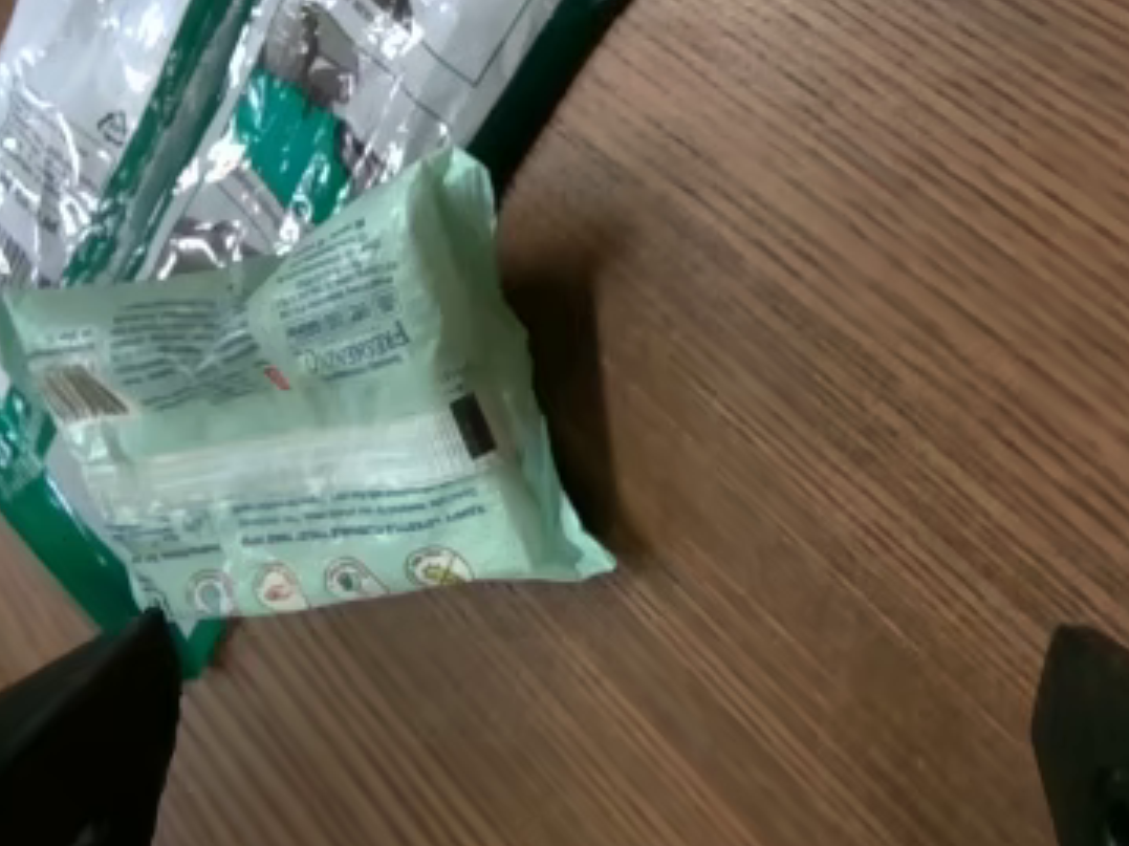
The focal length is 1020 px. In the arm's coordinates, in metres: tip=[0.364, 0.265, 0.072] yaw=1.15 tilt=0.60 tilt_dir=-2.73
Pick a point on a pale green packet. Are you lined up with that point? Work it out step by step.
Pale green packet: pixel (284, 397)
Where the gripper would land, going straight down: (834, 493)
Offset right in the image: about -0.089 m
Offset up in the image: about 0.014 m
Image right, in the arm's axes = (cos(yaw), sin(yaw)) = (cos(1.15), sin(1.15)) = (0.408, 0.913)
Image up, in the arm's axes = (-sin(yaw), cos(yaw)) = (-0.913, 0.408)
Move = offset right * image right + offset up * image up = -0.089 * (0.408, 0.913) + 0.014 * (-0.913, 0.408) = (-0.049, -0.076) m
New position = tip + move = (0.364, 0.265) + (-0.049, -0.076) = (0.315, 0.189) m
Distance to move = sqrt((-0.049)^2 + (-0.076)^2) = 0.090 m
Lined up (within 0.02 m)? 0.090 >= 0.02, so no
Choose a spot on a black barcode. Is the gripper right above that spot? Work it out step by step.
Black barcode: pixel (73, 391)
Where the gripper would land, going straight down: (834, 493)
Offset right in the image: about -0.147 m
Offset up in the image: about 0.010 m
Image right, in the arm's axes = (cos(yaw), sin(yaw)) = (cos(1.15), sin(1.15)) = (0.408, 0.913)
Image up, in the arm's axes = (-sin(yaw), cos(yaw)) = (-0.913, 0.408)
Move = offset right * image right + offset up * image up = -0.147 * (0.408, 0.913) + 0.010 * (-0.913, 0.408) = (-0.069, -0.130) m
New position = tip + move = (0.364, 0.265) + (-0.069, -0.130) = (0.295, 0.135) m
Distance to move = sqrt((-0.069)^2 + (-0.130)^2) = 0.147 m
Lined up (within 0.02 m)? 0.147 >= 0.02, so no
